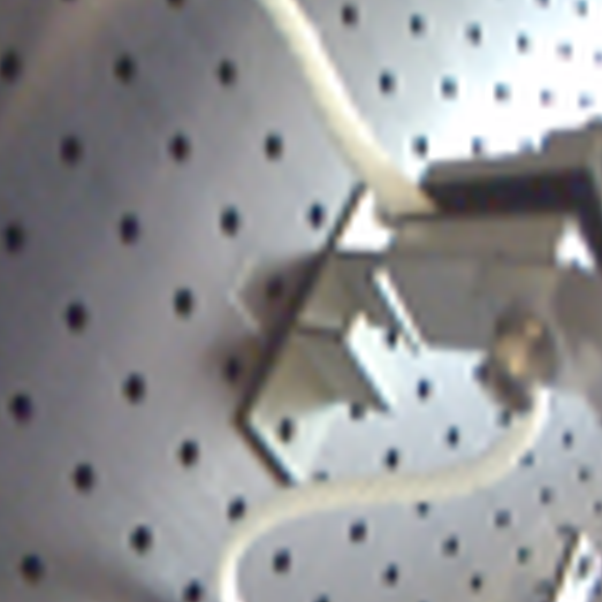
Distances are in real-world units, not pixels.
1. What's the spatial distance between point [514, 476] and point [11, 430]?
They're about 22.8 centimeters apart.
2. What's the spatial distance between point [476, 110] and point [186, 87]?
They're about 13.6 centimeters apart.
3. What's the spatial distance between point [163, 270] and point [552, 544]?
They're about 23.7 centimeters apart.
4. Looking at this photo, what's the depth of point [476, 110]?
About 31.9 centimeters from the camera.
5. which is nearer, point [186, 87] or point [552, 544]
Going with point [186, 87].
6. What's the camera depth reading for point [57, 499]?
21.5 centimeters, roughly.
